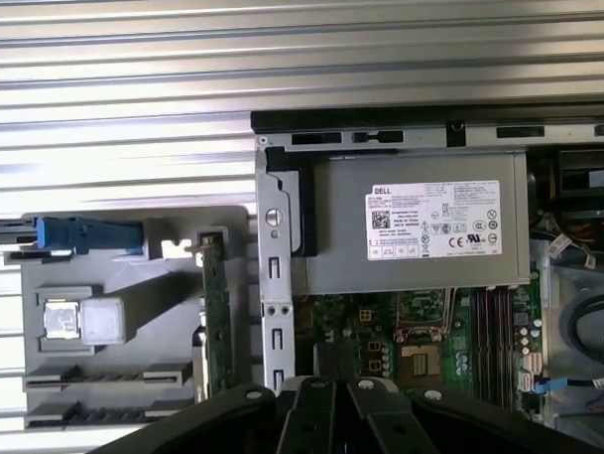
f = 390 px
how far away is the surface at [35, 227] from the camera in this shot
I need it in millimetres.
225 millimetres.
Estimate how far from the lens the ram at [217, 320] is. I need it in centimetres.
32 centimetres.
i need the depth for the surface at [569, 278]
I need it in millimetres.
362 millimetres.
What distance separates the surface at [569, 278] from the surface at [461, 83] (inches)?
8 inches.
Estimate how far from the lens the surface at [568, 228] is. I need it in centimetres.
34 centimetres.
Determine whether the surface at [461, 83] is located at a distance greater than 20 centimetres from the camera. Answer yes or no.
Yes.
